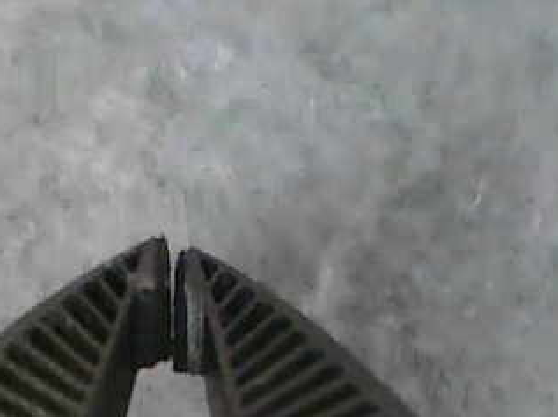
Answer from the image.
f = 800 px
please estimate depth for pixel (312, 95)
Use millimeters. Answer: around 217 mm
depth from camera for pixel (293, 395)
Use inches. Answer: around 4 in
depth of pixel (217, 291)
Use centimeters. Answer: around 12 cm
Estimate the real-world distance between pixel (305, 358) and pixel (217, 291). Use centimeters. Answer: around 2 cm
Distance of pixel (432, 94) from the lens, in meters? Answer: around 0.23 m
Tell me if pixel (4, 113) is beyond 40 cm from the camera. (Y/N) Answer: N
